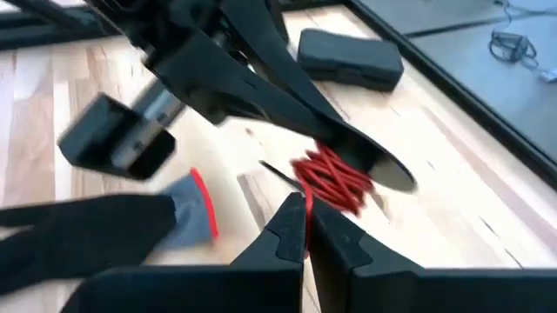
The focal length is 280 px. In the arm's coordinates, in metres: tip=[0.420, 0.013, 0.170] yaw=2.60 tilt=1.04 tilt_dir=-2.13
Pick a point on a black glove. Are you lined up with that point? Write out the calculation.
Black glove: at (91, 235)
Going straight down, the gripper lands at: (283, 304)
Gap right in the image ≈ -0.175 m
Gap up in the image ≈ 0.049 m
Image right, in the arm's axes = (cos(yaw), sin(yaw)) = (cos(2.60), sin(2.60)) = (-0.857, 0.516)
Image up, in the arm's axes = (-sin(yaw), cos(yaw)) = (-0.516, -0.857)
Move = gap right × image right + gap up × image up = -0.175 × (-0.857, 0.516) + 0.049 × (-0.516, -0.857) = (0.125, -0.132) m
New position = tip + move = (0.420, 0.013) + (0.125, -0.132) = (0.545, -0.119) m
Length of the move = √(0.125² + (-0.132)²) = 0.182 m
Lined up (within 0.02 m)? 0.182 ≥ 0.02, so no
